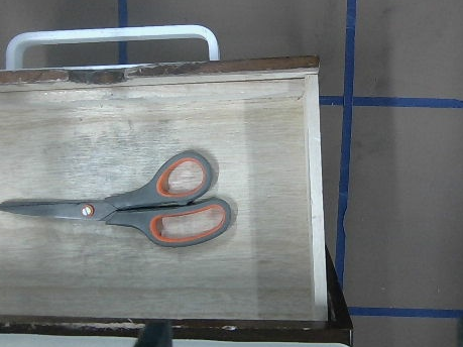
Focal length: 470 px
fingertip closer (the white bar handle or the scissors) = the scissors
